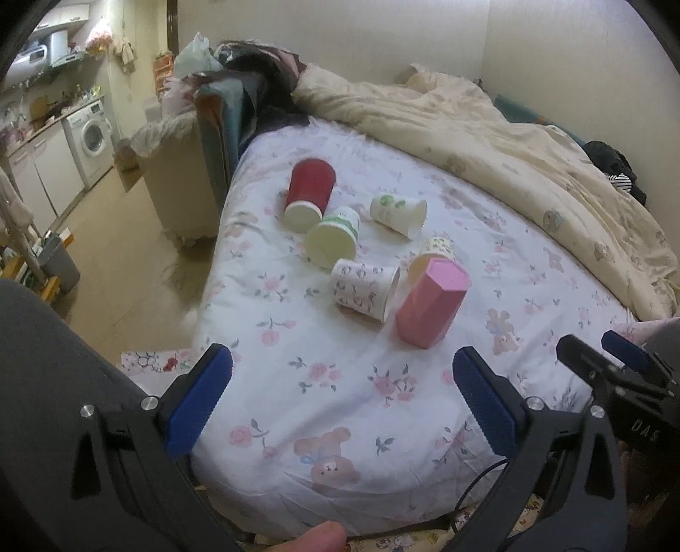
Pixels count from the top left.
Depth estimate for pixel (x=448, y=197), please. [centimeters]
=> 54.8 centimeters
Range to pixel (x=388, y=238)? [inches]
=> 16.6 inches
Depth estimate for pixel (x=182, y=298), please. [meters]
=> 0.861 meters
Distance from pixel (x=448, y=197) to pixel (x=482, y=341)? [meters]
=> 0.368 meters
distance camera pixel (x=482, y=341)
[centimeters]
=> 29.7 centimeters
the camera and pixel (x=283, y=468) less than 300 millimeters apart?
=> Yes
